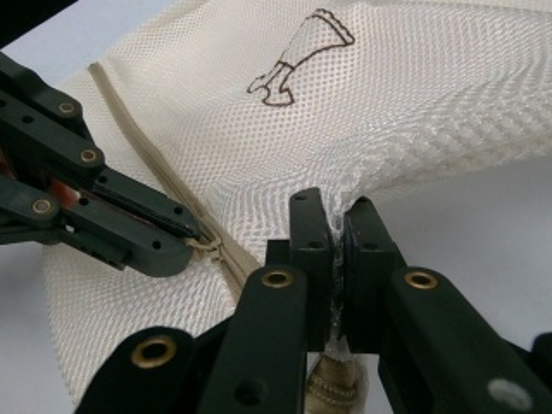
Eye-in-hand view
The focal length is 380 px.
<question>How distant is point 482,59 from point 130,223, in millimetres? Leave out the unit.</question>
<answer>180</answer>
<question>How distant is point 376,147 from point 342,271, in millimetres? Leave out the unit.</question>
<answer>44</answer>
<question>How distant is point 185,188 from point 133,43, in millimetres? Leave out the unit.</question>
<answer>187</answer>
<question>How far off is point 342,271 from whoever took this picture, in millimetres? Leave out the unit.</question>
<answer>88</answer>
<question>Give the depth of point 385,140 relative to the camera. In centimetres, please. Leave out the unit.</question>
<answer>11.3</answer>
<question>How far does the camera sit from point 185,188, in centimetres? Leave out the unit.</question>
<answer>21.8</answer>
